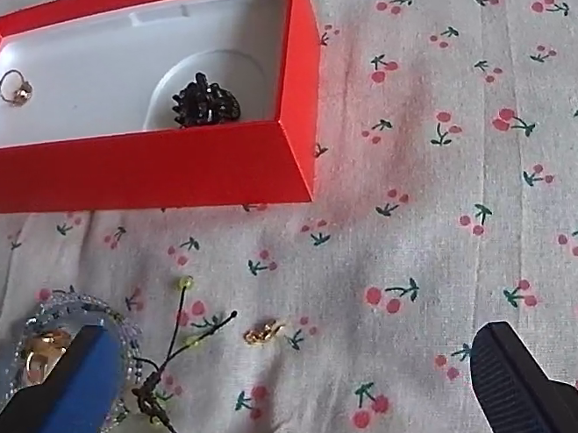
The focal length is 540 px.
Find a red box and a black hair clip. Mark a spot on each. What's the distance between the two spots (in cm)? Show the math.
Red box: at (91, 72), depth ≈ 24.2 cm
Black hair clip: at (203, 103), depth ≈ 19.8 cm
Offset across the image ≈ 6.8 cm
Depth offset = 24.2 - 19.8 = 4.4 cm
Total distance = √(offset across the image² + depth offset²) = √(6.8² + 4.4²) = 8.1 cm
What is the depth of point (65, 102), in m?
0.237
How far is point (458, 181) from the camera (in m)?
0.204
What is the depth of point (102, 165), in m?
0.206
